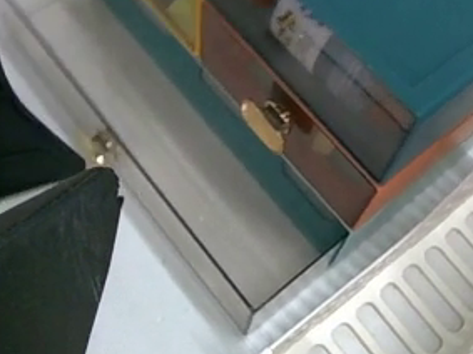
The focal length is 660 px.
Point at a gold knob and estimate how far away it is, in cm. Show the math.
Location: (268, 121)
Edges: (249, 100), (285, 136)
Span in pixels = √((285 − 249)² + (136 − 100)²) = 51 px
Real span ≈ 3.2 cm
Depth = focal length × real span ÷ span in pixels = 660 × 3.2 ÷ 51 = 41.4 cm
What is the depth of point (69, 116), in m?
0.517
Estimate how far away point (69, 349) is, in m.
0.120
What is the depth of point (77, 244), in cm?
12.4
